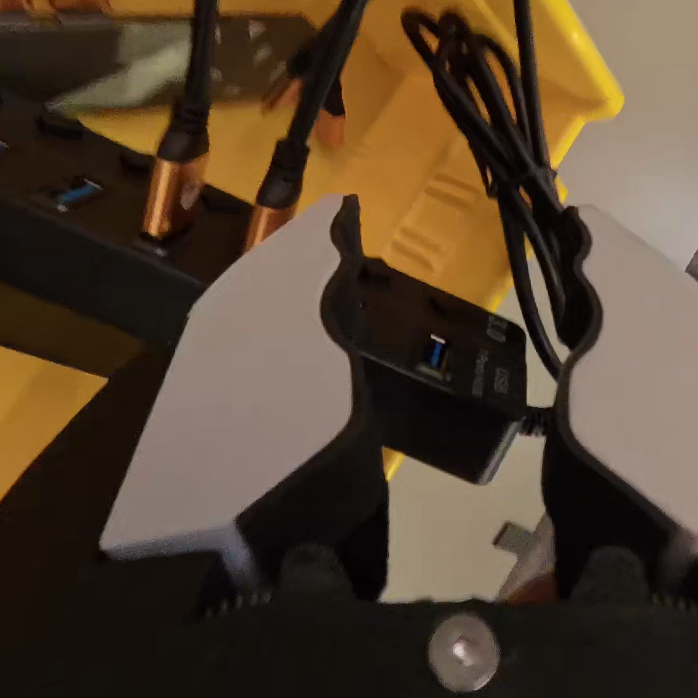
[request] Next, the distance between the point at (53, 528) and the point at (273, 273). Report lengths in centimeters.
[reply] About 4.7 centimeters, straight-line.
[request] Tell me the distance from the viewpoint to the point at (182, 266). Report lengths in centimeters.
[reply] That's 12.8 centimeters.
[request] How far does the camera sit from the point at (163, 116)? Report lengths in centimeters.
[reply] 20.5 centimeters from the camera.
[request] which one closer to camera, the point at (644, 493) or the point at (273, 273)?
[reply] That's the point at (644, 493).
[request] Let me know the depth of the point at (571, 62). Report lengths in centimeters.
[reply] Roughly 15.0 centimeters.
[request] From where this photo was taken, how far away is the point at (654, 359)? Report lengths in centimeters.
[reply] It's about 7.8 centimeters away.
